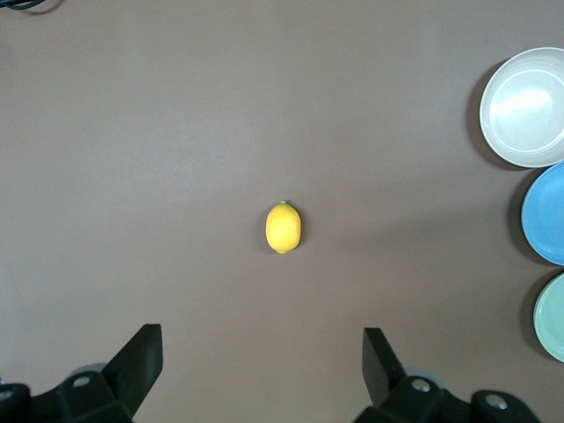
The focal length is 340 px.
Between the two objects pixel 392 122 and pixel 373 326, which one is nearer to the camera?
pixel 392 122

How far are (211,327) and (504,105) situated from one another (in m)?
0.678

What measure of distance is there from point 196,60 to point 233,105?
10.2 cm

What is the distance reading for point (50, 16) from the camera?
1.984 feet

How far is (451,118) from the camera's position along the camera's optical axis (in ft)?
1.983

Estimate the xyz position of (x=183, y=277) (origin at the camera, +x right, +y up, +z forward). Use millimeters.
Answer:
(-196, -120, 662)

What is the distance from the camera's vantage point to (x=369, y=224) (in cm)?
63.6

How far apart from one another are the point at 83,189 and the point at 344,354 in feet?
1.958

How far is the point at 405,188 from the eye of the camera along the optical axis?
62.4cm

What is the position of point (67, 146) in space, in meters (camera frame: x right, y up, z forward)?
(-0.408, 0.129, 0.636)

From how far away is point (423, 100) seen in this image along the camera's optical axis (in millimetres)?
602

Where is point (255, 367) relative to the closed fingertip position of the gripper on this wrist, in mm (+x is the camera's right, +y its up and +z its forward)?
(-49, -242, 518)

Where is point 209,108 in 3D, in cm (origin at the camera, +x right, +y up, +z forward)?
(-13.6, 19.3, 61.7)

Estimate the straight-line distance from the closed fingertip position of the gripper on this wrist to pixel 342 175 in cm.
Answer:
49.4

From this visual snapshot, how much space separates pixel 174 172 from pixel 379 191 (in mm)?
380

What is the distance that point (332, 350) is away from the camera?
671mm

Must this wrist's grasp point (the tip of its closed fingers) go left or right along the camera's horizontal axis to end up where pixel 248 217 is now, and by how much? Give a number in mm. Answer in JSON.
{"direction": "left", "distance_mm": 58}

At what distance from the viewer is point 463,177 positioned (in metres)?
0.618

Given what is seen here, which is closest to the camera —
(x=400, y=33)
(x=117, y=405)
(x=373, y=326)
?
(x=117, y=405)

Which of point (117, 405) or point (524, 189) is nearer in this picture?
point (117, 405)

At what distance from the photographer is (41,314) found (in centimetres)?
68.4

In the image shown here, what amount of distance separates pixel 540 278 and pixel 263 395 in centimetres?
58.2

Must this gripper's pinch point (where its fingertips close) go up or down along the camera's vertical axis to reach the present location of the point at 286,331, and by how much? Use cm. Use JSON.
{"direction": "down", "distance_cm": 16.6}

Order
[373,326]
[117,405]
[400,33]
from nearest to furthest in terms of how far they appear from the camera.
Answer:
[117,405] < [400,33] < [373,326]

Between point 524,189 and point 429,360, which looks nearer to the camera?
point 524,189

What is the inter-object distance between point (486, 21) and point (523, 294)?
499 mm

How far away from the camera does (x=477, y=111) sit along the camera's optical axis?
60.1 cm
